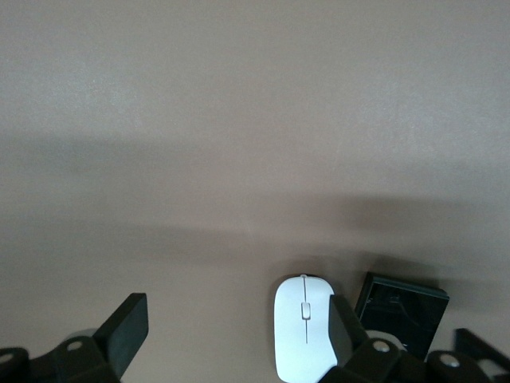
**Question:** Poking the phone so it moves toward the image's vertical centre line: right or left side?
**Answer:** right

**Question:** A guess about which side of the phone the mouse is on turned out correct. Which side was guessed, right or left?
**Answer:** left

